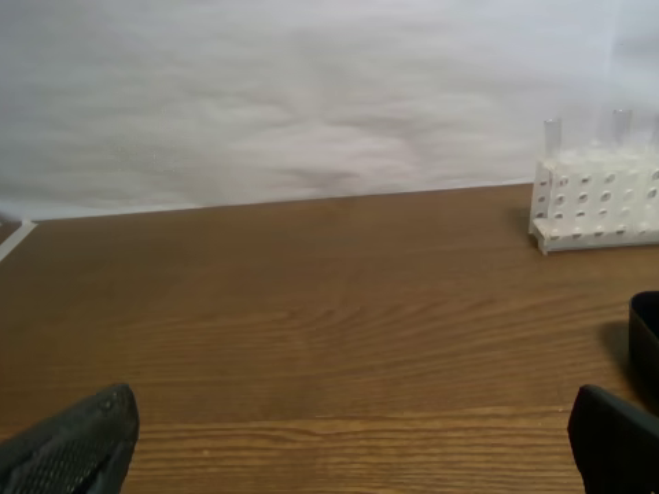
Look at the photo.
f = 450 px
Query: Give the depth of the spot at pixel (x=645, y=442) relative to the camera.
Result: 70 mm
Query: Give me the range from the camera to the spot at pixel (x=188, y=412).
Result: 330 mm
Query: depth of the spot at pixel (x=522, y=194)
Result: 577 mm
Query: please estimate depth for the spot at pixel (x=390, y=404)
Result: 311 mm
